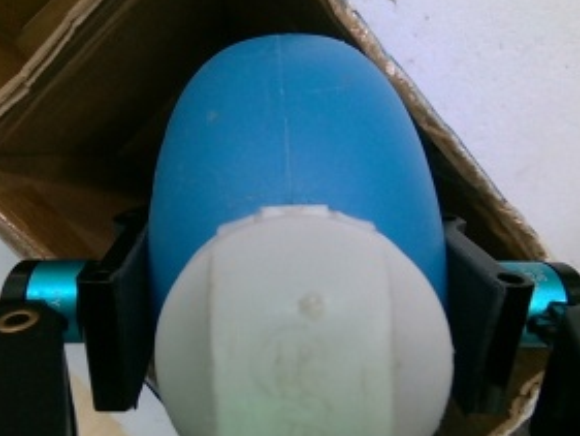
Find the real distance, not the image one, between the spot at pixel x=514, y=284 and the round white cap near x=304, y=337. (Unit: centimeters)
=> About 4.4 centimeters
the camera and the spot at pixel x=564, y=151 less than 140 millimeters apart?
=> No
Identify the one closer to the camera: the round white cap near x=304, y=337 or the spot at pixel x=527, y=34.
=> The round white cap near x=304, y=337
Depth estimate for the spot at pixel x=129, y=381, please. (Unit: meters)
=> About 0.078 meters
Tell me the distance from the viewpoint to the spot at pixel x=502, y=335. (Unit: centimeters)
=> About 7.9 centimeters
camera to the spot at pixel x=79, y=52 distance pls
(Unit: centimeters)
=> About 10.7 centimeters
